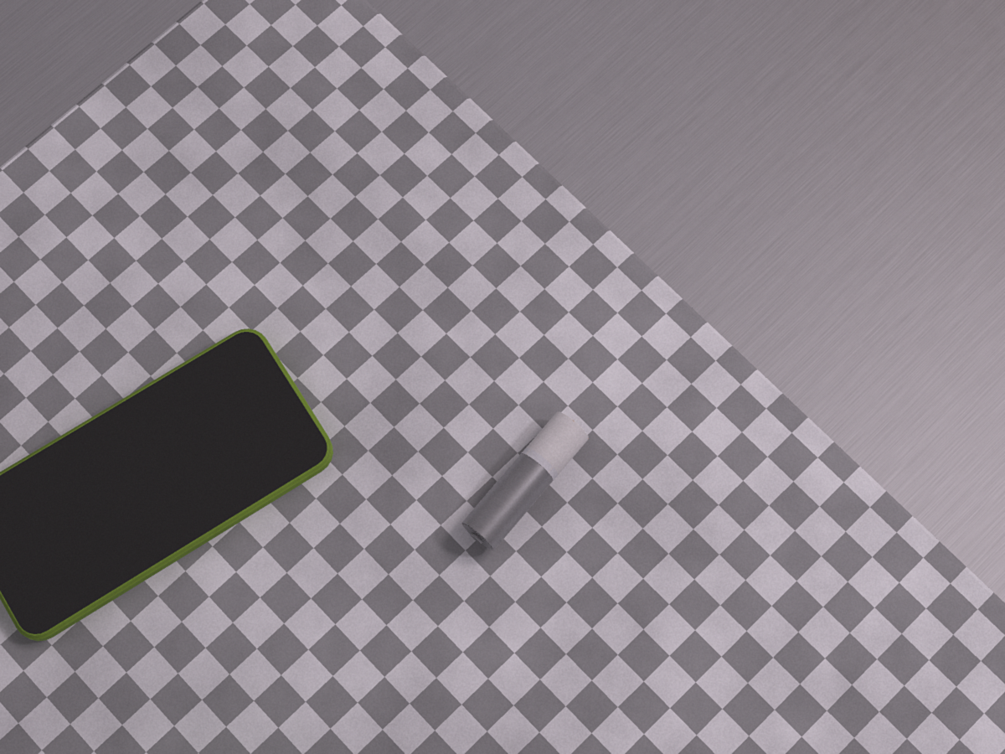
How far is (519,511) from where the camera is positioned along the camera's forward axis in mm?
740

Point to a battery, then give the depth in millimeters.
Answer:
[525,481], 740 millimeters

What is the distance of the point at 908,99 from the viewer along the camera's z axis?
1.700 m

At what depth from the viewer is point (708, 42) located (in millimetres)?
1720

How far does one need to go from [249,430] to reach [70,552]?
92 mm

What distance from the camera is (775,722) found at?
0.727 metres

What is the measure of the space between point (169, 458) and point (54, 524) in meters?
0.056

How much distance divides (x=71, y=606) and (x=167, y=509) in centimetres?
5.7

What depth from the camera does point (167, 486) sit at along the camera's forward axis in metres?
0.751

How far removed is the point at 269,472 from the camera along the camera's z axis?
75.3 cm

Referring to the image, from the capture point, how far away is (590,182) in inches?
66.03

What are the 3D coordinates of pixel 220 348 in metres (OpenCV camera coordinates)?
(-0.126, -0.013, 0.770)

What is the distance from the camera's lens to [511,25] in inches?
68.02

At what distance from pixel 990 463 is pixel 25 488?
1067 millimetres

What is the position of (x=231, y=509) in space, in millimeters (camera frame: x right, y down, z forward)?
(-117, 58, 748)
